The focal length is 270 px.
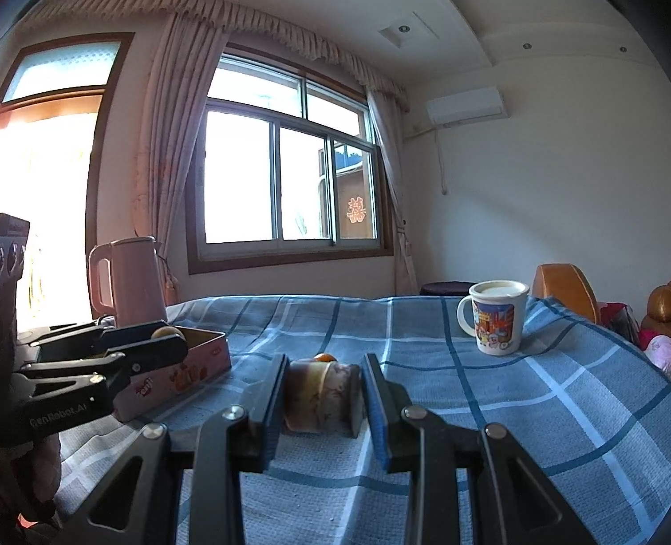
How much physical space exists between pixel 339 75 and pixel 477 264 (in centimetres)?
215.1

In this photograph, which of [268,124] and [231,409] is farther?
[268,124]

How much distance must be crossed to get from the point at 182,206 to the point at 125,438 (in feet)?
4.305

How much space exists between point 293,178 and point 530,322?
181.3 cm

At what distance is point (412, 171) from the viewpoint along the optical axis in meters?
2.682

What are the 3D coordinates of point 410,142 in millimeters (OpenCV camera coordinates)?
(824, -1422, 2638)

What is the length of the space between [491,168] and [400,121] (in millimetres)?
1088

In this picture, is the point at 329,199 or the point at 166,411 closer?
the point at 166,411

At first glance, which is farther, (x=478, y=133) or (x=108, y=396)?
(x=478, y=133)

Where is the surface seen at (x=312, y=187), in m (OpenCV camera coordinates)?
(-0.171, -0.663, 2.028)

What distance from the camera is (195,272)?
128.5 cm

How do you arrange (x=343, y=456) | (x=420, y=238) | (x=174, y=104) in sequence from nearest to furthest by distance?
(x=343, y=456) < (x=174, y=104) < (x=420, y=238)

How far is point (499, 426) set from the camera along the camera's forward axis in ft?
0.208

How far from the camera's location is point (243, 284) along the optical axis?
1494 mm

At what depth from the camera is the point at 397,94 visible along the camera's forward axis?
2389 mm

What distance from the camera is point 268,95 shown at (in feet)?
5.599

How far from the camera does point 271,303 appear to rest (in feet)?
1.885

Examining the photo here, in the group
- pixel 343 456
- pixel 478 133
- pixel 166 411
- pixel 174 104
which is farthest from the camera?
pixel 478 133

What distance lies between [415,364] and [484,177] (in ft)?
8.025

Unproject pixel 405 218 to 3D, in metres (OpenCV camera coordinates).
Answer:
(0.707, -0.546, 2.639)

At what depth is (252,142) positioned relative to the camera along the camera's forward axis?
1.608 m

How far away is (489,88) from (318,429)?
2.843m

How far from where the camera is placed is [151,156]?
98.0 cm
